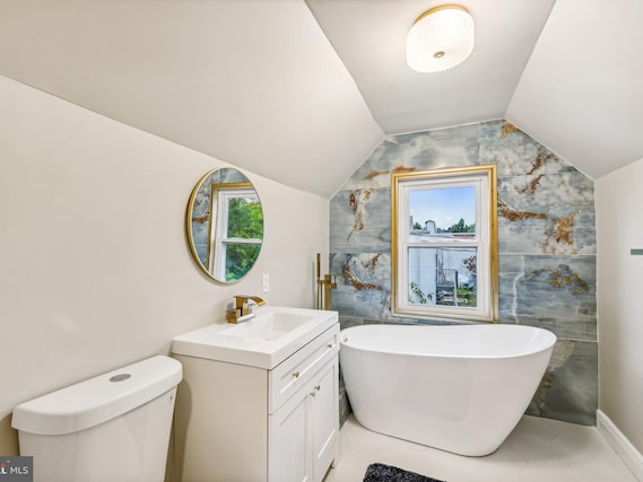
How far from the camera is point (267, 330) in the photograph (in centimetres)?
187

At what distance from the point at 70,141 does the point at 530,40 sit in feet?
7.11

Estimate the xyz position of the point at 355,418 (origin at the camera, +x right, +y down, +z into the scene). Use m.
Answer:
(0.27, 1.40, 2.40)

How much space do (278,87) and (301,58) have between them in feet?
0.60

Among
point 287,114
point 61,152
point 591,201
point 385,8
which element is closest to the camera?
point 61,152

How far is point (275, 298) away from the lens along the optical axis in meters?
2.23

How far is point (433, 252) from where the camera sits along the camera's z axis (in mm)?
2910

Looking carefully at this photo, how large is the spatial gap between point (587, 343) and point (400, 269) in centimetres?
150

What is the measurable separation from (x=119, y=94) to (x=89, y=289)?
2.40 ft

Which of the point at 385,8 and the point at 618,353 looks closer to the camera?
the point at 385,8

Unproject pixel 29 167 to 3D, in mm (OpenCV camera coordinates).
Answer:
(-909, -229, 931)

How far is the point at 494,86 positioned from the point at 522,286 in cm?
157

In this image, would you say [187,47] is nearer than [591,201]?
Yes

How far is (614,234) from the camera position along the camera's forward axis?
215 centimetres

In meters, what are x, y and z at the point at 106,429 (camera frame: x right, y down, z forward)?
(-0.65, 0.57, 0.91)

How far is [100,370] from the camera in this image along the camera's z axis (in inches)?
43.7

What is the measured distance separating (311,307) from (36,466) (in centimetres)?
205

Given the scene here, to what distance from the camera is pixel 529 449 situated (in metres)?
2.08

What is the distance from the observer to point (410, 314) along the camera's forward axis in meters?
2.84

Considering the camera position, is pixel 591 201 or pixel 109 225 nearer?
pixel 109 225

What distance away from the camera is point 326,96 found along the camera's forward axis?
192 cm

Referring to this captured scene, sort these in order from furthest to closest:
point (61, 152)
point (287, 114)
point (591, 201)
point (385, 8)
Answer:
point (591, 201) > point (287, 114) > point (385, 8) > point (61, 152)

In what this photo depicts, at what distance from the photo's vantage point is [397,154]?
2927 mm
